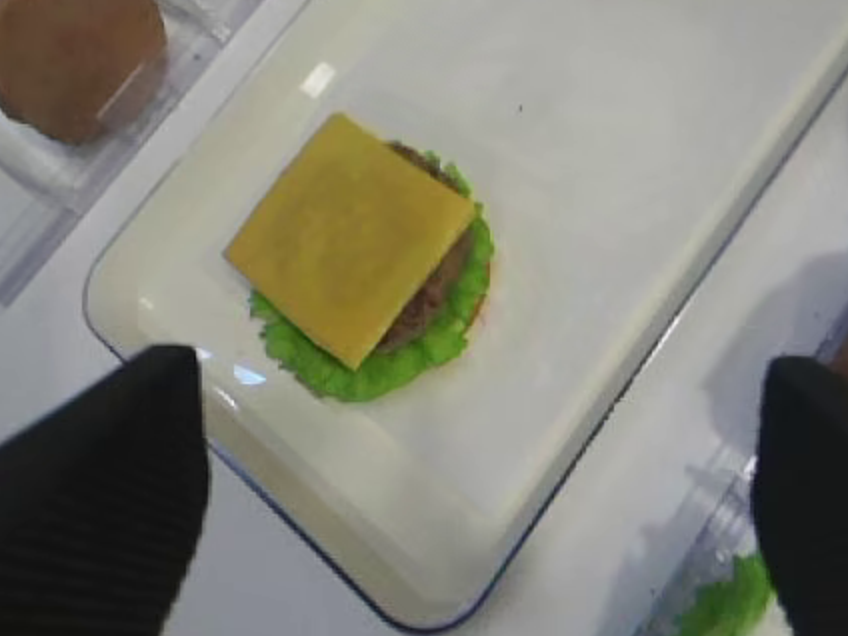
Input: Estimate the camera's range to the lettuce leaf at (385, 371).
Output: 0.406 m
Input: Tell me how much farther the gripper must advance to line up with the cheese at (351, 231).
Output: 0.274 m
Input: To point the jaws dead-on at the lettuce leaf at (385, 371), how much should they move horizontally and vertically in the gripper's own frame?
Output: 0.044 m to the left; 0.148 m down
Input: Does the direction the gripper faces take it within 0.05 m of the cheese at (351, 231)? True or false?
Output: false
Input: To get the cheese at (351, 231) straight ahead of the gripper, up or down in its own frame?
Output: down
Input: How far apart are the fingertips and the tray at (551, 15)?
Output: 0.383 m
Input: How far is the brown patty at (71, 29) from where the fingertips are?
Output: 0.432 m
